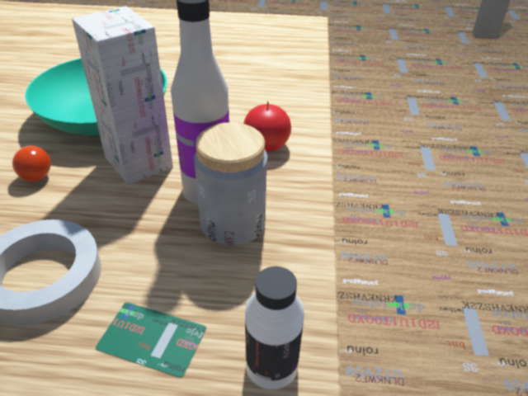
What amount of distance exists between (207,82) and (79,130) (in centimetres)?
23.7

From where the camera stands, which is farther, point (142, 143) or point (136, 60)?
point (142, 143)

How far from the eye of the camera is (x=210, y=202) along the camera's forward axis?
1.617 ft

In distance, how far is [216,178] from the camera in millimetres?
467

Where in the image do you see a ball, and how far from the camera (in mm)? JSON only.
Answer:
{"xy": [31, 163], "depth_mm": 581}

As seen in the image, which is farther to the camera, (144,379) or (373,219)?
(373,219)

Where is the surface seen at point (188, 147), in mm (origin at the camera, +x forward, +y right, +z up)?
(528, -81, 54)

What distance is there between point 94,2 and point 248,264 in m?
3.025

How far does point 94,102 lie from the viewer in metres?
0.583

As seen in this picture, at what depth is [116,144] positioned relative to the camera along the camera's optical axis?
0.574 metres

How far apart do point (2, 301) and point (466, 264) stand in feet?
4.458

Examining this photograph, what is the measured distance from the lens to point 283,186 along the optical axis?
0.610 m

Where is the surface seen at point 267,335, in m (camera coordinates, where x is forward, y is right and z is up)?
(0.360, 0.003, -0.101)

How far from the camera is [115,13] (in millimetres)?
536

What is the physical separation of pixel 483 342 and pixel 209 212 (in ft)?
3.531

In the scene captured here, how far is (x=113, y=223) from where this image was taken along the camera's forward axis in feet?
1.822

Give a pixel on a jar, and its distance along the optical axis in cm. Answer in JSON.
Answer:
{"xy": [231, 182], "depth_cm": 46.8}

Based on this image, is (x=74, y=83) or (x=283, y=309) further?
(x=74, y=83)

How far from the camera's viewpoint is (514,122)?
6.892 ft
